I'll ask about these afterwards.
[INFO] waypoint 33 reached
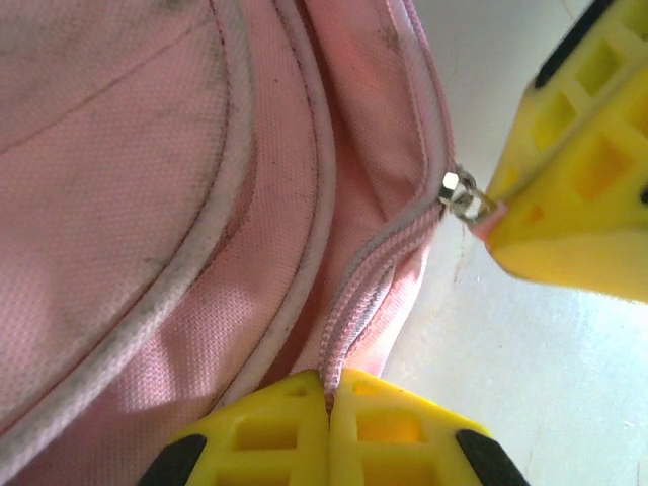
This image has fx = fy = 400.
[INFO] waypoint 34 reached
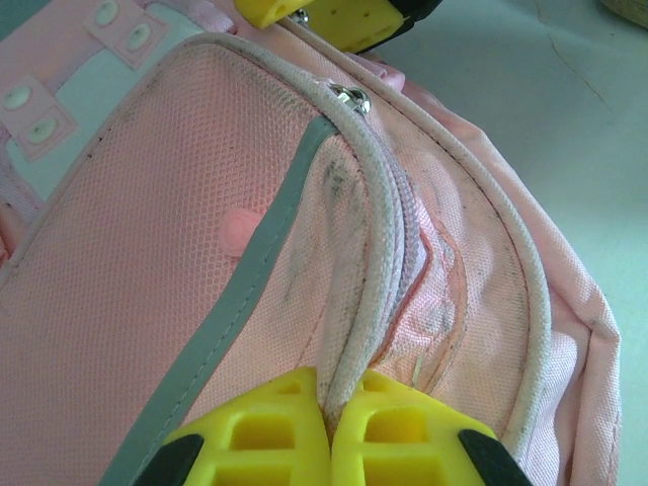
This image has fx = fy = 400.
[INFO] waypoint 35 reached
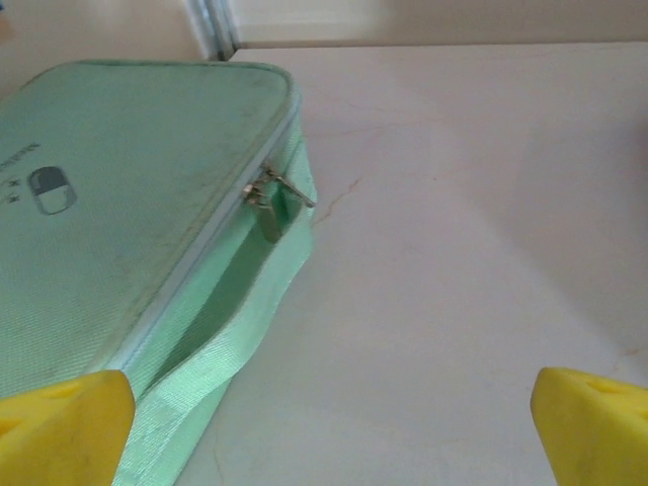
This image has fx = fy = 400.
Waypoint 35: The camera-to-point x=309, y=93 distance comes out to 39.7 centimeters.
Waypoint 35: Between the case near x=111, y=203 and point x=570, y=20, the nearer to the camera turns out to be the case near x=111, y=203.
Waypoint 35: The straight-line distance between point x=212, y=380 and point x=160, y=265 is 6.1 centimeters.
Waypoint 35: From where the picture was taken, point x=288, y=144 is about 21.8 centimeters away.
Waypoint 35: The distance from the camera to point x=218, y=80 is 24.2 centimeters.
